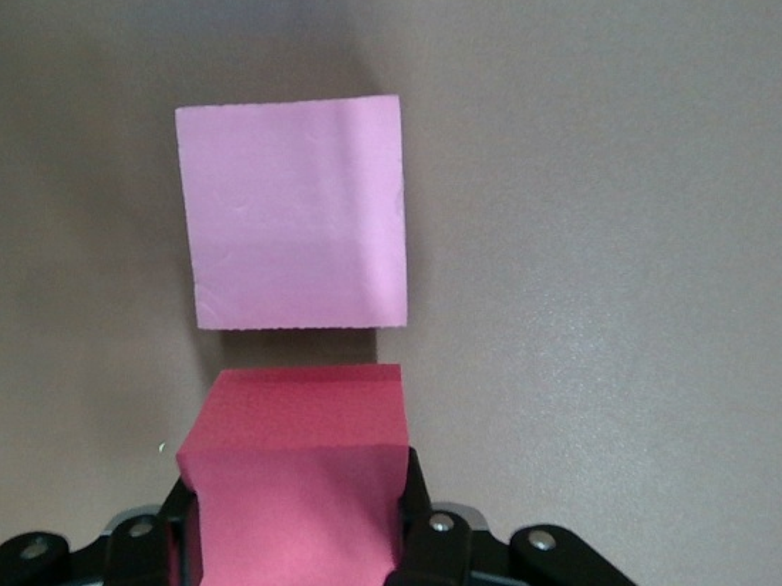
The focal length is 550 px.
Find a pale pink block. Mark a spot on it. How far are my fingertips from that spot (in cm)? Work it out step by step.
Where the fingertips would meet: at (305, 471), depth: about 16.4 cm
Pale pink block: at (296, 201), depth: about 14.7 cm
Ahead = object depth - fingertip depth = 14.7 - 16.4 = -1.7 cm
Right of the fingertips: about -0.1 cm
Down from the fingertips: about -7.8 cm
Distance = sqrt(ahead^2 + right^2 + down^2) = sqrt((-1.7)^2 + (-0.1)^2 + (-7.8)^2) = 8.0 cm
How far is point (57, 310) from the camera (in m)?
0.228
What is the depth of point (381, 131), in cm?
14.2
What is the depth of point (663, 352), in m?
0.199
